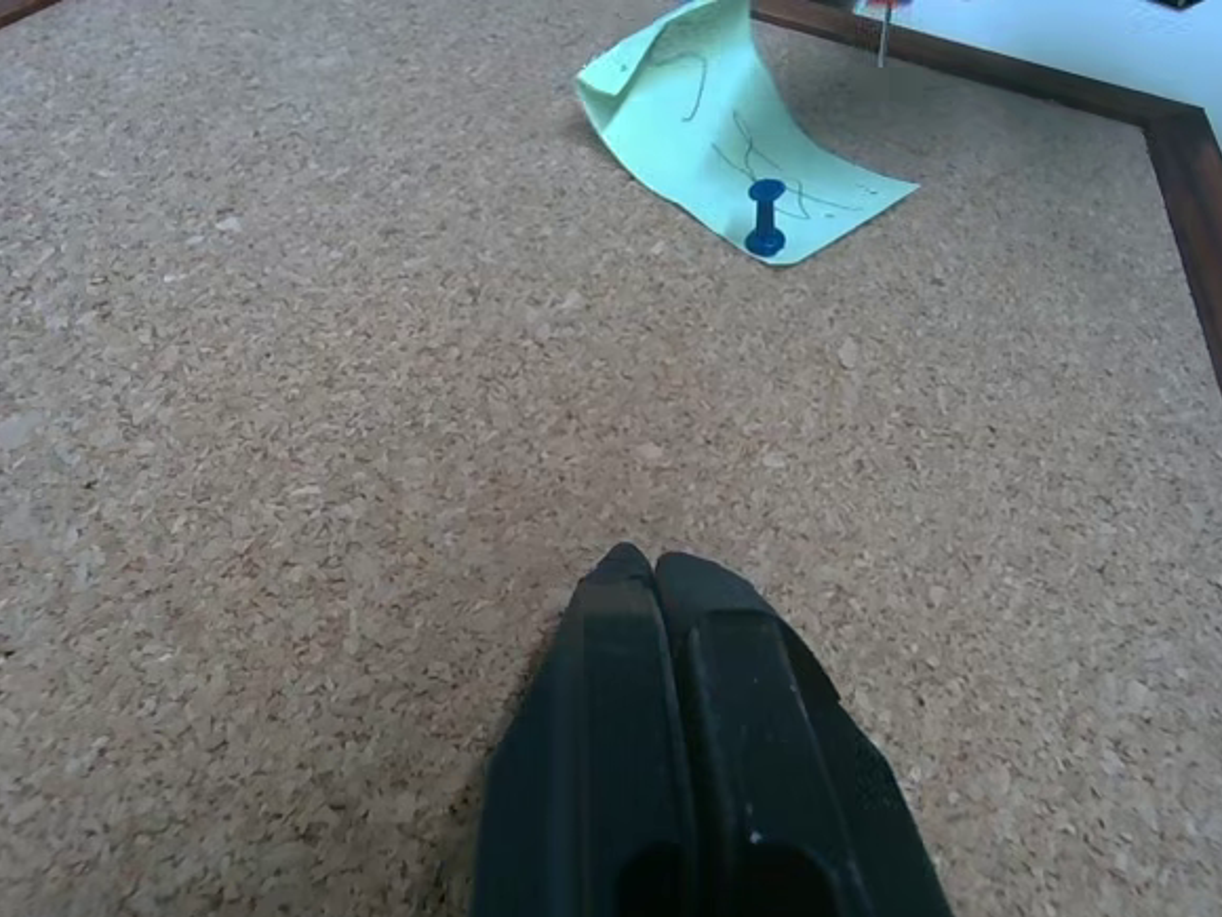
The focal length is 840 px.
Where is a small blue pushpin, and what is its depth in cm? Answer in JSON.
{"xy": [765, 218], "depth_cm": 15.6}
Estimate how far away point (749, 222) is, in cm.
16.5
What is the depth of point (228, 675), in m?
0.09
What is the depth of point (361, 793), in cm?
8.6
